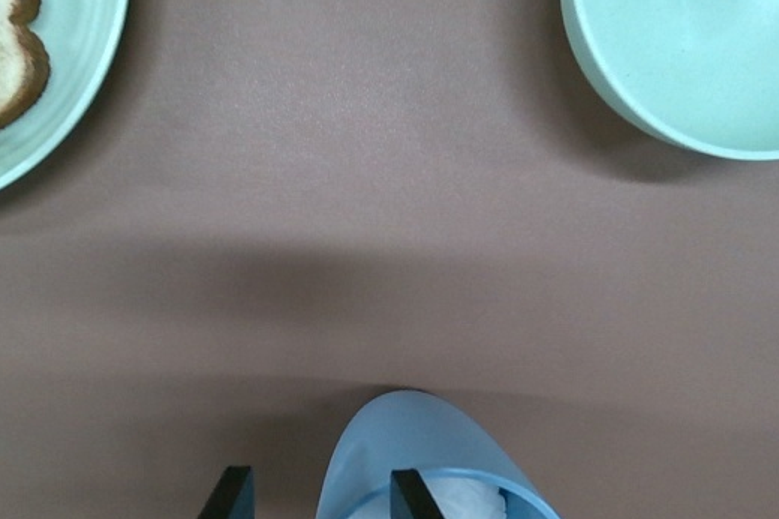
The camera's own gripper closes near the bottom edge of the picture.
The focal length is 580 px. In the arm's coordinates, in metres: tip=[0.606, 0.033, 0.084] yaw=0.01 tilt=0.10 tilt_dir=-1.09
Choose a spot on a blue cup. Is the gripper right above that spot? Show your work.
Blue cup: pixel (417, 431)
Where the gripper would land: (324, 384)
Gap right in the picture ≈ 0.032 m
Gap up in the picture ≈ 0.004 m
Picture right, in the arm's axes = (cos(yaw), sin(yaw)) = (cos(0.01), sin(0.01)) = (1.000, 0.010)
Picture up, in the arm's axes = (-sin(yaw), cos(yaw)) = (-0.010, 1.000)
Move = gap right * picture right + gap up * picture up = 0.032 * (1.000, 0.010) + 0.004 * (-0.010, 1.000) = (0.032, 0.004) m
Target = tip + move = (0.606, 0.033) + (0.032, 0.004) = (0.638, 0.037) m
Length of the move = sqrt(0.032^2 + 0.004^2) = 0.032 m
Lined up (within 0.02 m)? 0.032 >= 0.02, so no
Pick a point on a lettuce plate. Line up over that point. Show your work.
Lettuce plate: pixel (84, 78)
Where the gripper would land: (324, 384)
Gap right in the picture ≈ -0.084 m
Gap up in the picture ≈ 0.126 m
Picture right, in the arm's axes = (cos(yaw), sin(yaw)) = (cos(0.01), sin(0.01)) = (1.000, 0.010)
Picture up, in the arm's axes = (-sin(yaw), cos(yaw)) = (-0.010, 1.000)
Move = gap right * picture right + gap up * picture up = -0.084 * (1.000, 0.010) + 0.126 * (-0.010, 1.000) = (-0.085, 0.125) m
Target = tip + move = (0.606, 0.033) + (-0.085, 0.125) = (0.521, 0.158) m
Length of the move = sqrt((-0.085)^2 + 0.125^2) = 0.151 m
Lined up already (within 0.02 m)? 0.151 >= 0.02, so no
